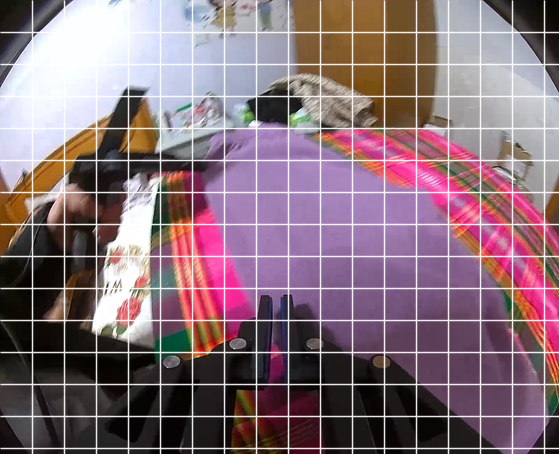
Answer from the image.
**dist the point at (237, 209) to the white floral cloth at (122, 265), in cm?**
63 cm

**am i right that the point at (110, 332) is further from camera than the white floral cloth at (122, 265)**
nope

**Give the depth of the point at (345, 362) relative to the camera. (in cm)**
6 cm

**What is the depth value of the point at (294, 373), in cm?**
7 cm

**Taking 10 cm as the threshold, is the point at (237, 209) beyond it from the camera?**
yep

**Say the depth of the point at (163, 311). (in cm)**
16 cm

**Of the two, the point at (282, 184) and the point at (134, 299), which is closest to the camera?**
the point at (282, 184)

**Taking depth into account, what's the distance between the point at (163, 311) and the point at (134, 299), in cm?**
48 cm

